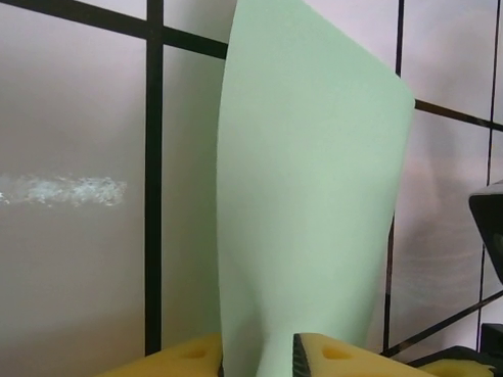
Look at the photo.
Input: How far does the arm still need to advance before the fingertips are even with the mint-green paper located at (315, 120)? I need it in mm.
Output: The mint-green paper located at (315, 120): 47 mm.
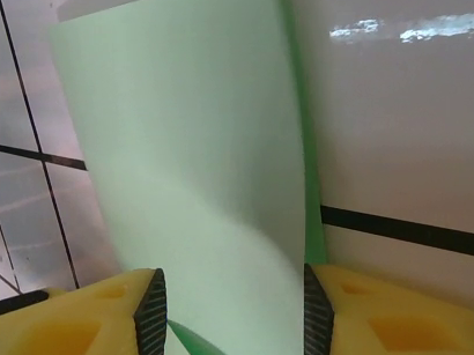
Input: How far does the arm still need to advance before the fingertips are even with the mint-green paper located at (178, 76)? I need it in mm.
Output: The mint-green paper located at (178, 76): 38 mm.
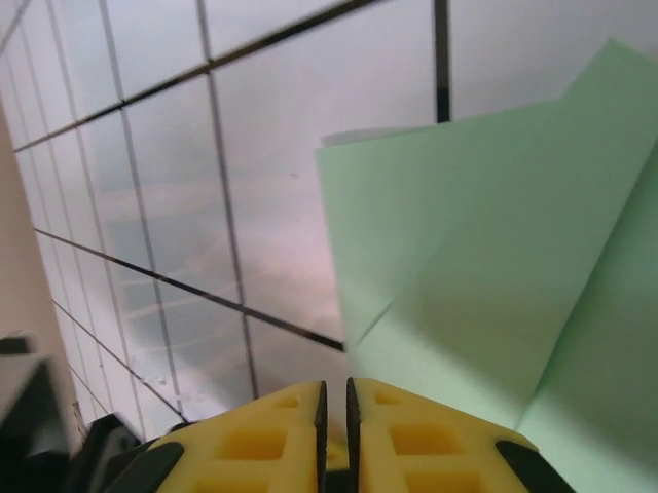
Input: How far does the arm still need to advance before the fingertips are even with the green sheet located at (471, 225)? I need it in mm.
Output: The green sheet located at (471, 225): 19 mm.
